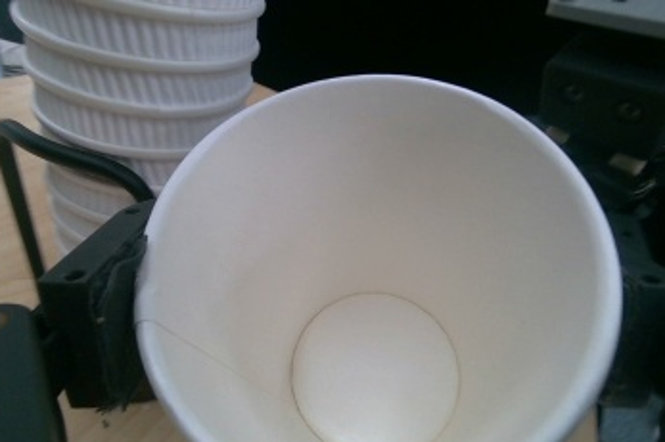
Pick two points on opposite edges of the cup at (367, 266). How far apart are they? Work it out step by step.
True size ≈ 8.3 cm
Edge pixels: (142, 266), (618, 266)
Apparent size = 618 - 142 = 476 px
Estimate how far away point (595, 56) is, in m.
0.153
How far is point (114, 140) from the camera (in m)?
0.133
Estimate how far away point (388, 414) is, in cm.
10.9
